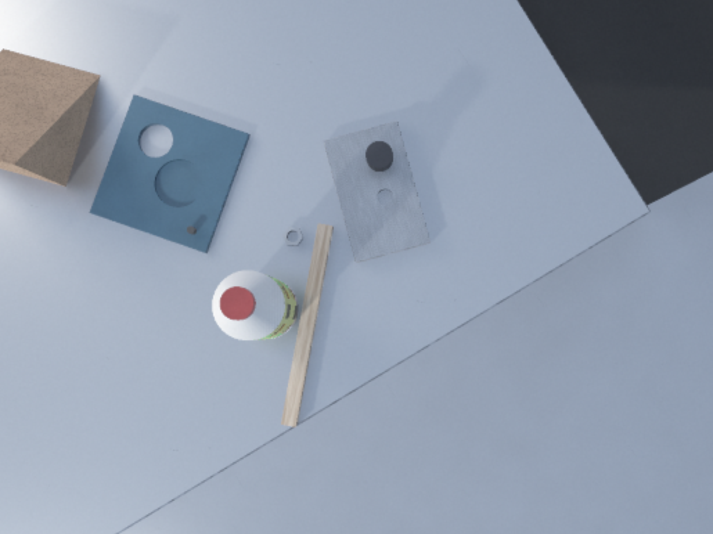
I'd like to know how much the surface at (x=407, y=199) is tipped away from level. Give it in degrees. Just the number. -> 0
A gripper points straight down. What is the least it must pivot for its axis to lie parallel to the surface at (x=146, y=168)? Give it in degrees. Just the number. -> 90
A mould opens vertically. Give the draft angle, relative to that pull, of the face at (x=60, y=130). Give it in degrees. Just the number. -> 0
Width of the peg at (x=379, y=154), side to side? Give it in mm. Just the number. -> 29
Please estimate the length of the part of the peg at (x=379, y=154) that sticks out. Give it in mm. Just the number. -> 23
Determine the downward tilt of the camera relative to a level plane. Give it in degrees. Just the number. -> 85
